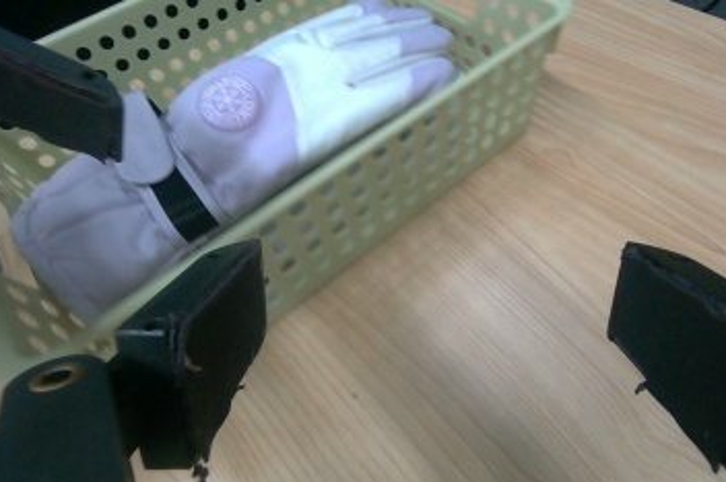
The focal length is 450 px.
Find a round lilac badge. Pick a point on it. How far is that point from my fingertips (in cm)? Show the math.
Where the fingertips would meet: at (428, 272), depth ≈ 11.2 cm
Round lilac badge: at (232, 97), depth ≈ 22.0 cm
Forward = object depth − fingertip depth = 22.0 − 11.2 = 10.8 cm
Right of the fingertips ≈ -8.8 cm
Down from the fingertips ≈ -8.0 cm
Distance = √(forward² + right² + down²) = √(10.8² + (-8.8)² + (-8.0)²) = 16.1 cm
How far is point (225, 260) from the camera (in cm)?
7.5
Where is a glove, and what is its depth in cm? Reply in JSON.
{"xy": [112, 221], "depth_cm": 19.4}
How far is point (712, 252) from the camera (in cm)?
23.4
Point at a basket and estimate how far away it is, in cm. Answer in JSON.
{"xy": [151, 42], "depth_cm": 29.0}
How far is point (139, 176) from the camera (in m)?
0.20
